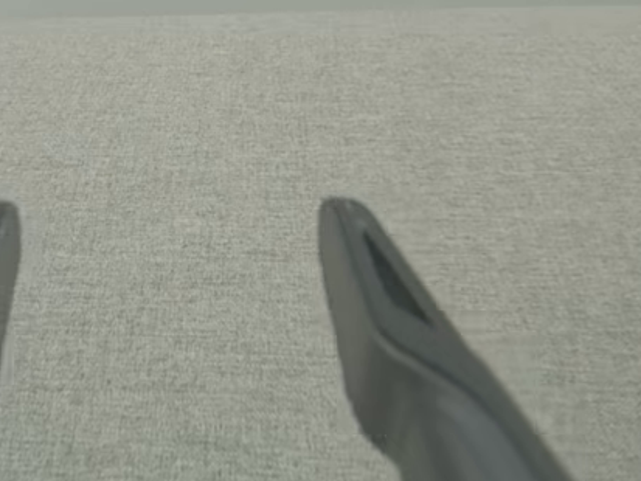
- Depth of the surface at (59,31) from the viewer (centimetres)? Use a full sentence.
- The estimated depth of the surface at (59,31) from the camera is 38.5 cm.
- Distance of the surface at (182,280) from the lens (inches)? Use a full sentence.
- The surface at (182,280) is at a depth of 9.4 in.
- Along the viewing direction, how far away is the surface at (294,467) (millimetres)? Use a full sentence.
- The surface at (294,467) is at a depth of 198 mm.
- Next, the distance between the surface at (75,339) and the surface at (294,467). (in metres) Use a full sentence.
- The Euclidean distance from the surface at (75,339) to the surface at (294,467) measures 0.074 m.
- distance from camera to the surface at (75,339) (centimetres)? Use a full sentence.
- The range from the camera to the surface at (75,339) is 22.1 cm.
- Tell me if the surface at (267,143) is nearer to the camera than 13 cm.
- nope
